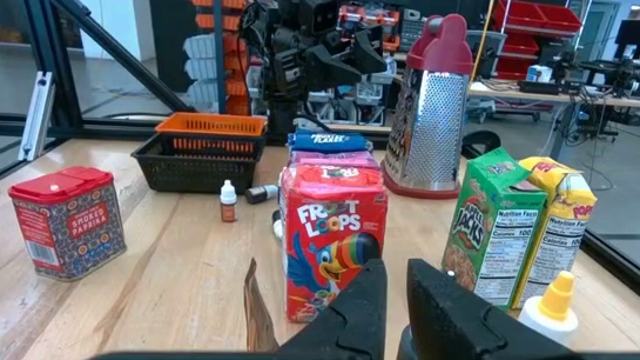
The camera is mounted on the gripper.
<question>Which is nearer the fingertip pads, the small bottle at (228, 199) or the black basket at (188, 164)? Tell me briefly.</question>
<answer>Closest is the small bottle.</answer>
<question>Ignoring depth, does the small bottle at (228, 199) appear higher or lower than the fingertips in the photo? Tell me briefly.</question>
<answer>The small bottle at (228, 199) is higher in the photo.</answer>
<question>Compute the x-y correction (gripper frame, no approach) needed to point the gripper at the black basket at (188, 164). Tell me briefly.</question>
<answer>Go 8.7 inches left and 2.3 inches down.</answer>
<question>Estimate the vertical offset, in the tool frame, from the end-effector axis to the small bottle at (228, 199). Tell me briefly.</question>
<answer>Go 3.4 inches down.</answer>
